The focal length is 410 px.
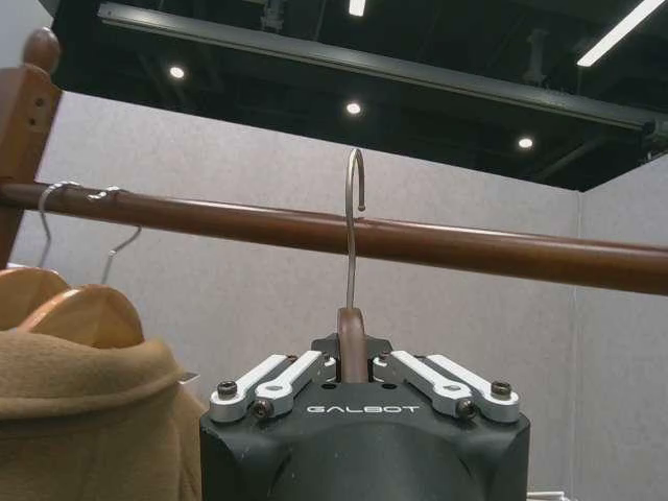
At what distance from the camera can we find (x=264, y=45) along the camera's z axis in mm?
3347

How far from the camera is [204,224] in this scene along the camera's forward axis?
0.919 ft

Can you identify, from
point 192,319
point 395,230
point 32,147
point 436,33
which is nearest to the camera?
point 395,230

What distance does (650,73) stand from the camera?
138.89 inches

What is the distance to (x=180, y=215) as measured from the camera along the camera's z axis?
0.28 meters

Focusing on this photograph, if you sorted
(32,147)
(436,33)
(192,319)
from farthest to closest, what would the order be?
(436,33) → (192,319) → (32,147)

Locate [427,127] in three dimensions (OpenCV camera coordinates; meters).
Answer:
(1.050, -1.353, 4.394)

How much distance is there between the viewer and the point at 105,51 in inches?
166.36

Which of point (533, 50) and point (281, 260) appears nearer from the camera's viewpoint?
point (281, 260)

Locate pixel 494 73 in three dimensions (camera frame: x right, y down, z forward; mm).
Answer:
(1697, -1860, 4197)

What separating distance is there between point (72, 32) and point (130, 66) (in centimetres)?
108.8

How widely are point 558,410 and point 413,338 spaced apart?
2.495ft

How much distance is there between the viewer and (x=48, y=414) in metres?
0.23

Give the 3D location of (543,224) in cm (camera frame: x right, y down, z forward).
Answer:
(94.7, -12.7, 180.7)

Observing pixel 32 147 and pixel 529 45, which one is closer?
pixel 32 147

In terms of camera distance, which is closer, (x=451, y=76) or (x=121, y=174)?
(x=121, y=174)

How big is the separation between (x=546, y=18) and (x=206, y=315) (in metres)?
3.67

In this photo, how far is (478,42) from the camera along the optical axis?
155.25 inches

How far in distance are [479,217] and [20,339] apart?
1.86 meters

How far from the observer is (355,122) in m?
4.83

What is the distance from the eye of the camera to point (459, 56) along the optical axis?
13.708 ft

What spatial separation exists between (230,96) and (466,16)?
2866 millimetres

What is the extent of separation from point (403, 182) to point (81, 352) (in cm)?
175.6
